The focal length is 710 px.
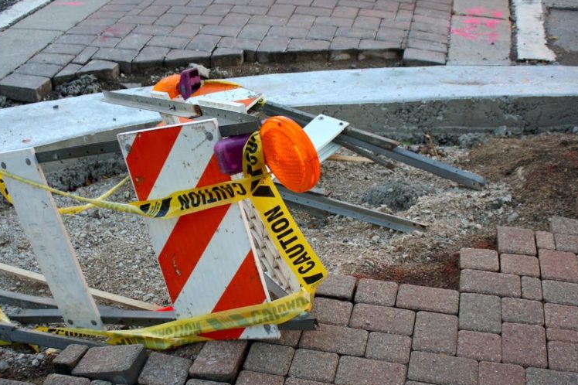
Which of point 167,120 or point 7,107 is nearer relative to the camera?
point 167,120

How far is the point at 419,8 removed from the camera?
24.4ft

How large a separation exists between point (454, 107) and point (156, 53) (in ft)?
8.92

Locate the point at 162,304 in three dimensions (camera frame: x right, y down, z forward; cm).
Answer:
(-69, 61, 384)

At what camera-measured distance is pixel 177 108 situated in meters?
3.22

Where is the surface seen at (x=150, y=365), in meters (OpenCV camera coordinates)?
(-0.60, 0.75, 3.05)

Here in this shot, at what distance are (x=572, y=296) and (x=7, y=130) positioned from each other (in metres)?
3.98

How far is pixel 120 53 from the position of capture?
6.45 metres

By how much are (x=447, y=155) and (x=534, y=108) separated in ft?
2.66

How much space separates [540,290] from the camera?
11.3ft

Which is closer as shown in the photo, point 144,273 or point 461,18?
point 144,273

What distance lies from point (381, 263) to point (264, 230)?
0.71m

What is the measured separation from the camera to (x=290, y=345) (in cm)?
313

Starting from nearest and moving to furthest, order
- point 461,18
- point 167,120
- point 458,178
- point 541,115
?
point 167,120, point 458,178, point 541,115, point 461,18

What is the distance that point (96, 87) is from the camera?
609 centimetres

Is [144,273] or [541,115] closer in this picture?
[144,273]

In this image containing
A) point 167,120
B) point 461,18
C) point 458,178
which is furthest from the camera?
point 461,18

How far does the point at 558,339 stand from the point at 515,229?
0.89 m

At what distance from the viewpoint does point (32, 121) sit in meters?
5.30

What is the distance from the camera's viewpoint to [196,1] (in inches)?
299

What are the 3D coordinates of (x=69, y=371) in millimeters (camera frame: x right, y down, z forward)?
(-957, 779, 3047)

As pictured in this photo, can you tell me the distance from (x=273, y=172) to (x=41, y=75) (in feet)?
13.3

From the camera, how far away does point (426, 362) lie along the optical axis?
119 inches
